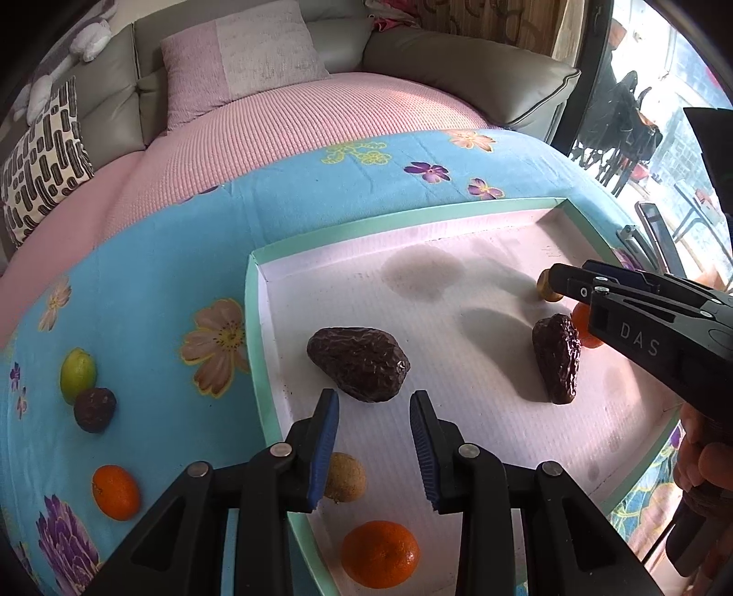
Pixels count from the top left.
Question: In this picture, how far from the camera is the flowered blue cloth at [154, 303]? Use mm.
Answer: 184 mm

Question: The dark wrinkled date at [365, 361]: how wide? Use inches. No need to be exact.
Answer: 2 in

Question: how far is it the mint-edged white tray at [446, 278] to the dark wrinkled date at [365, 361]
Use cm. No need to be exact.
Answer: 10 cm

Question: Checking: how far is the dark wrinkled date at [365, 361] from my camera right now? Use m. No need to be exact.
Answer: 0.13 m

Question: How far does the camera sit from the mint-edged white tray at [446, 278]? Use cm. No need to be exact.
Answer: 19 cm

